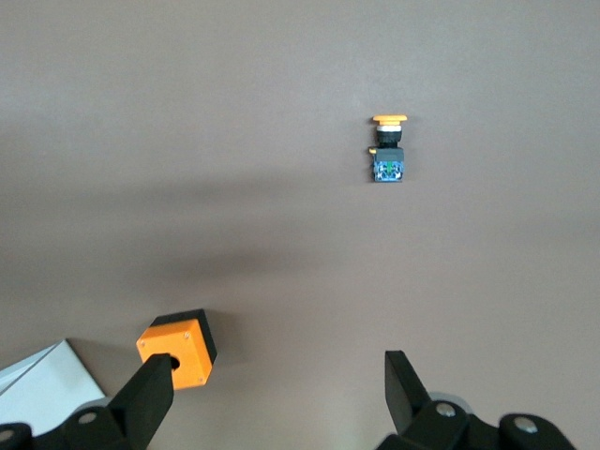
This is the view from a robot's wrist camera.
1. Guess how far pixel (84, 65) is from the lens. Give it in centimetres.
Around 43.2 cm
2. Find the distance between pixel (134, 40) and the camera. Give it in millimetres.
Around 423 mm
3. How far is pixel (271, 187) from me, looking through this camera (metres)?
Around 0.465 m
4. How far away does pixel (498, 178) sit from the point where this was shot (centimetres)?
Around 45.6 cm
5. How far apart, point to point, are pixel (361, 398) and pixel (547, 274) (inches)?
Around 12.5 in
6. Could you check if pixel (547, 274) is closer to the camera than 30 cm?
No
